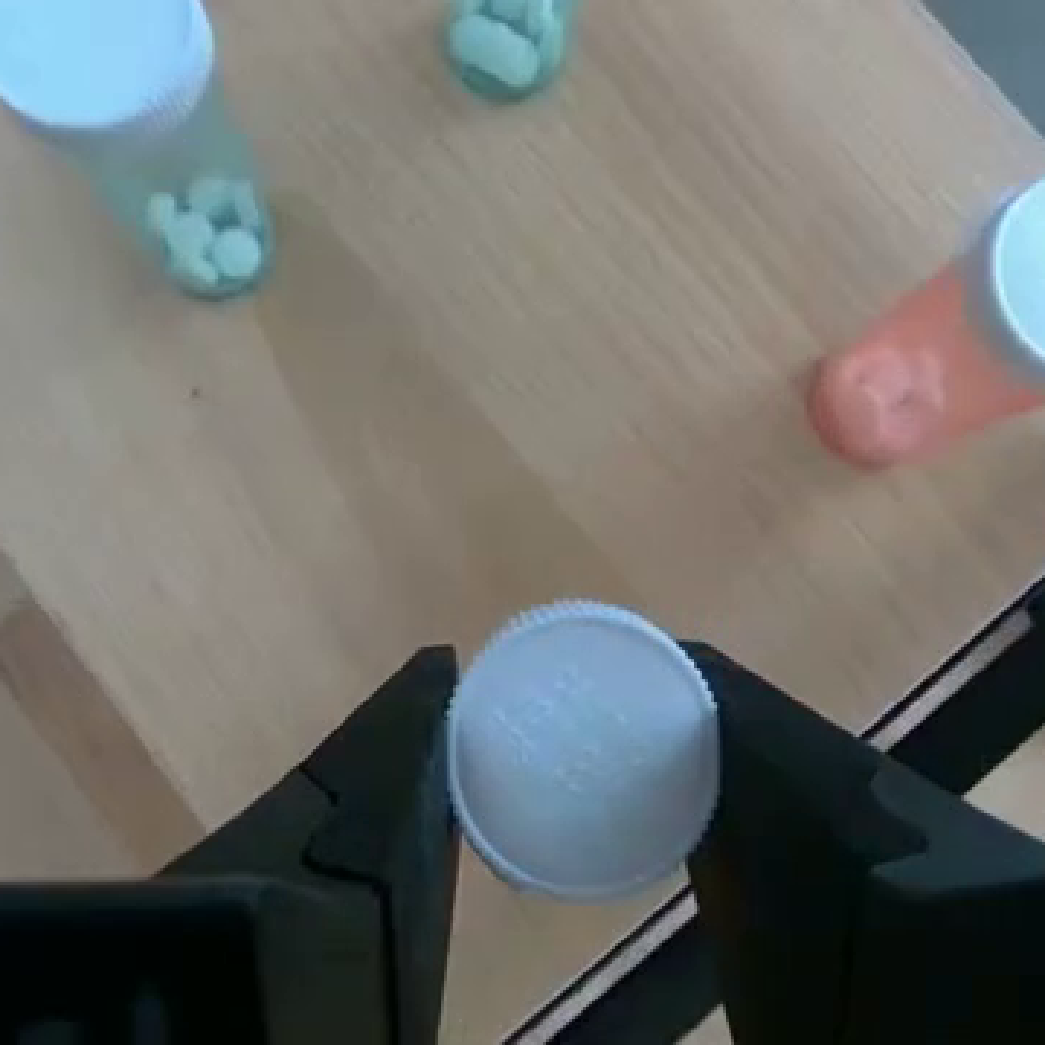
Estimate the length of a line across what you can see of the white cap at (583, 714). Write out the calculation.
Real size ≈ 2.6 cm
Edges: (583, 602), (583, 898)
Apparent size = 898 − 602 = 296 px
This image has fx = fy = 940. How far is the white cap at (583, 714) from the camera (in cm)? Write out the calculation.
Distance from the camera = focal length × real size / apparent size = 940 × 2.6 / 296 = 8.3 cm
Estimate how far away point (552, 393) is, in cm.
16.8
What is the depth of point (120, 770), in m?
0.302
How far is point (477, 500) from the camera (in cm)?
16.6
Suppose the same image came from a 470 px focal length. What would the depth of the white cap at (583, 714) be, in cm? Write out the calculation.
Distance from the camera = focal length × real size / apparent size = 470 × 2.6 / 296 = 4.1 cm
